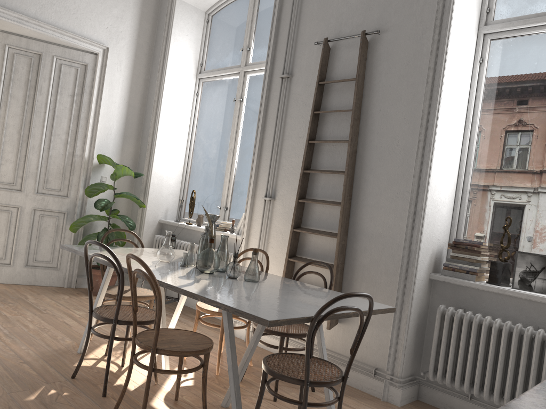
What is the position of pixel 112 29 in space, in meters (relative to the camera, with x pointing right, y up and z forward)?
(-1.95, 2.18, 5.73)

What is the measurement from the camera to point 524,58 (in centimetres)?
350

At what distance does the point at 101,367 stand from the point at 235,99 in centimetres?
347

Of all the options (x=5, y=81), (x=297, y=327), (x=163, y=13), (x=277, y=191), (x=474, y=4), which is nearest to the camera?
(x=297, y=327)

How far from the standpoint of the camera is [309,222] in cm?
409

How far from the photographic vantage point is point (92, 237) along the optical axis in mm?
5575

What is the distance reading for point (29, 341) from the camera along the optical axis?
363cm

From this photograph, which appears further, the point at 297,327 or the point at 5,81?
the point at 5,81

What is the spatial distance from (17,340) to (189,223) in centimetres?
245

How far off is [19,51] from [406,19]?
4.25 m

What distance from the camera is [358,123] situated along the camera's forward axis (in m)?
3.81

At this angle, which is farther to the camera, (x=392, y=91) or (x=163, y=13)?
(x=163, y=13)

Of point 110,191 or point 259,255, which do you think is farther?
point 110,191

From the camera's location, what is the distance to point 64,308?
471cm

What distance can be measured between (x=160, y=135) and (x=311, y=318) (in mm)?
4269

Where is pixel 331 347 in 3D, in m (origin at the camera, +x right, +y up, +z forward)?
(0.47, -1.12, 3.80)

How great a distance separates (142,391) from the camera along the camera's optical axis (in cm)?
300

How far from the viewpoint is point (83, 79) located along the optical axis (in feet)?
18.4

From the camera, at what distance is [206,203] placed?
5.91 metres

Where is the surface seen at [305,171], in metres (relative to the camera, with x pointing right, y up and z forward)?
(0.28, 0.32, 4.04)

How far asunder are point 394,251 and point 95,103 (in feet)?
13.3

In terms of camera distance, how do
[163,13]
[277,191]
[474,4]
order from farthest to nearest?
[163,13]
[277,191]
[474,4]

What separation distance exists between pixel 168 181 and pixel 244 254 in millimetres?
2016
